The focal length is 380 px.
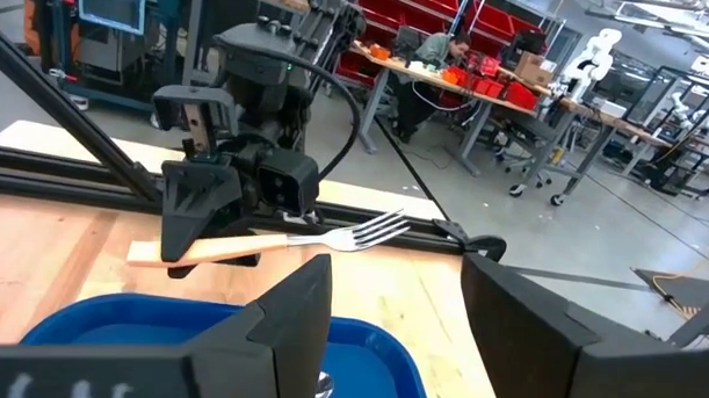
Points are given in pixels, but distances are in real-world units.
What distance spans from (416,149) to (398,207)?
10.451 ft

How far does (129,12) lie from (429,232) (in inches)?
87.19

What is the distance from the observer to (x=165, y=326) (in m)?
0.36

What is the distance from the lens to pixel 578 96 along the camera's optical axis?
320.3 cm

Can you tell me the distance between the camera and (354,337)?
42.0cm

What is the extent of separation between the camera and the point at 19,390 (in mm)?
37

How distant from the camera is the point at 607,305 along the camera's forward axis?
2494 mm

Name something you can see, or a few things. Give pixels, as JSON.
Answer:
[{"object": "fork", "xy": [290, 239]}]

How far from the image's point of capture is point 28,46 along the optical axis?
7.640ft

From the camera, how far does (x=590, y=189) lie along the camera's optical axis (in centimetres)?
474.6

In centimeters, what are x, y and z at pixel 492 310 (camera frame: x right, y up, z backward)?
(3.2, -2.5, -8.5)

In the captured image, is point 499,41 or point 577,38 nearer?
point 499,41

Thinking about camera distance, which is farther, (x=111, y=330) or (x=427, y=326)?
(x=427, y=326)

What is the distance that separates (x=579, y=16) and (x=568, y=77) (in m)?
2.19

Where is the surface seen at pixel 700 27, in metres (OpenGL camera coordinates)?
(4.181, 2.074, -4.512)

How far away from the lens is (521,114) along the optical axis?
362.0 cm

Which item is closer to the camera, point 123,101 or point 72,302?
point 72,302

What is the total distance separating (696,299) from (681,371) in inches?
162.41
